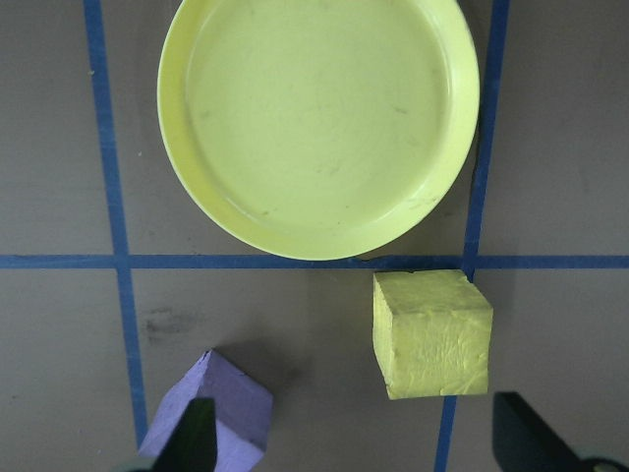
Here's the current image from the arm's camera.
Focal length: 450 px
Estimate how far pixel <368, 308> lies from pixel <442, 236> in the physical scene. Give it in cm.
Approx. 7 cm.
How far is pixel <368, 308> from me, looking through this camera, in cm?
Approx. 32 cm.
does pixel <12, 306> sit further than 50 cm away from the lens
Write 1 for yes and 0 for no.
0
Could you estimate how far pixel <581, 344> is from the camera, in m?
Approx. 0.34 m.
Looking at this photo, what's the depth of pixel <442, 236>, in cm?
Approx. 31 cm.
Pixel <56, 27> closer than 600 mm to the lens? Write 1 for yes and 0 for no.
1
